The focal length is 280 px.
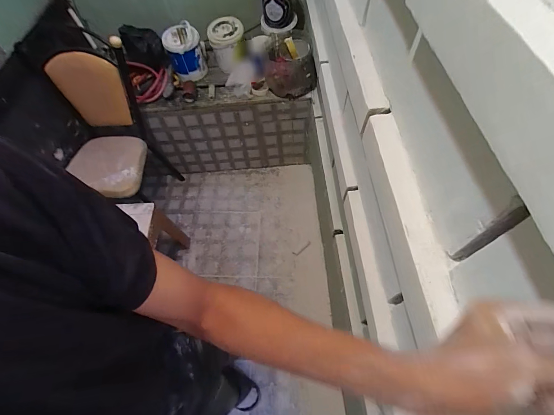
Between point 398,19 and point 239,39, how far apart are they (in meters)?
0.976

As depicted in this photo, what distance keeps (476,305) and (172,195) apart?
1.743 meters

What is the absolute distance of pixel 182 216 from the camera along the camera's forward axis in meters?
1.691

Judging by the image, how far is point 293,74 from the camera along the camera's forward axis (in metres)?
1.316

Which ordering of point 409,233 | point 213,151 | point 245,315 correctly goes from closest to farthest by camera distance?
point 245,315, point 409,233, point 213,151

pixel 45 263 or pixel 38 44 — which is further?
pixel 38 44

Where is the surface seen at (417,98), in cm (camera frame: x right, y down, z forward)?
(24.6, -19.1, 49.8)

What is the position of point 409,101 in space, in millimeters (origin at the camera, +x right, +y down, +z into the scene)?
(244, -196, 523)

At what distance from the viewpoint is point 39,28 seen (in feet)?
3.684

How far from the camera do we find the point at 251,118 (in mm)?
1491

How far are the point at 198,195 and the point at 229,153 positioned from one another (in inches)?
12.81

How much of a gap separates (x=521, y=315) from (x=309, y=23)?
4.487 feet

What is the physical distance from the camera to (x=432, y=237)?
43.4 centimetres

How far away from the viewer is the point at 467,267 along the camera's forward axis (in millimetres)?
382

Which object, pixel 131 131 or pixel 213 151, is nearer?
pixel 131 131

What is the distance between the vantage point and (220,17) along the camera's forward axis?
4.433 ft

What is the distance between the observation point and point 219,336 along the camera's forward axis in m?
0.320

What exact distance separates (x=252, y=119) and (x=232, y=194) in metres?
0.481

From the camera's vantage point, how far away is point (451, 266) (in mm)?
413

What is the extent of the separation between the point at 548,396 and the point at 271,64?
56.36 inches

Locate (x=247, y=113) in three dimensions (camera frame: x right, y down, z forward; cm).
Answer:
(-15.2, -48.1, 145.7)

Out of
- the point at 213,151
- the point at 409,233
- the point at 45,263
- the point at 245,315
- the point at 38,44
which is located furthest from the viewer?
the point at 213,151

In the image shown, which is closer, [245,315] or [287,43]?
[245,315]
